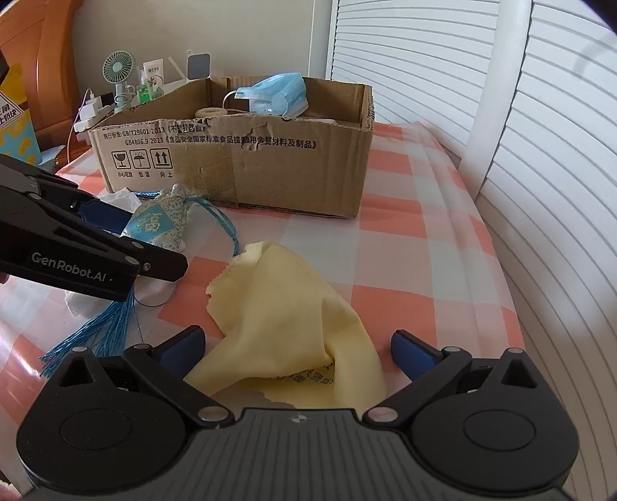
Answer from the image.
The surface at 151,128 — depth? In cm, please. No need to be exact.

~19 cm.

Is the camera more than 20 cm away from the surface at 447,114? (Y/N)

Y.

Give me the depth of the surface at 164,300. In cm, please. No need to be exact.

~17 cm.

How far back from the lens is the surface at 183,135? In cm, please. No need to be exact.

~19 cm.

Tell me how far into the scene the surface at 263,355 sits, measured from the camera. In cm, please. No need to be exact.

~11 cm.

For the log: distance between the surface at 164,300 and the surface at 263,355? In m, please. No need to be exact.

~0.09 m.

